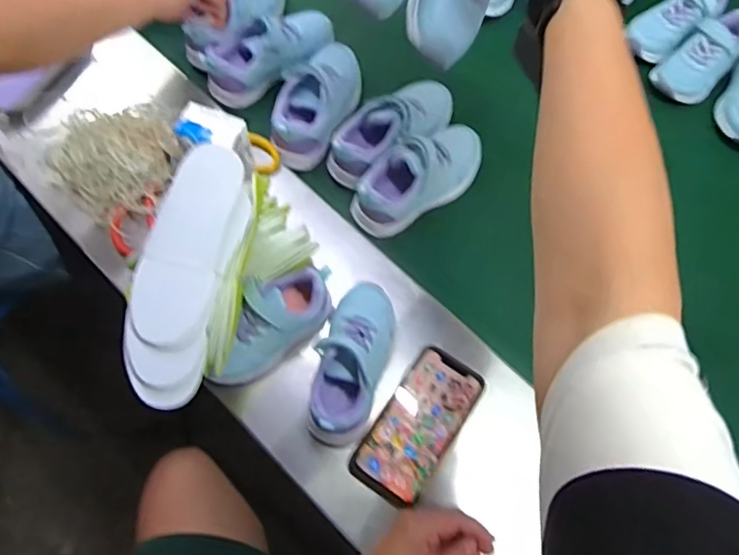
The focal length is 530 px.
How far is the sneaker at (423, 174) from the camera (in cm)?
64.3
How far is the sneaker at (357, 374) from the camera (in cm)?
52.7
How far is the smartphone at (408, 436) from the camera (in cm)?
53.6
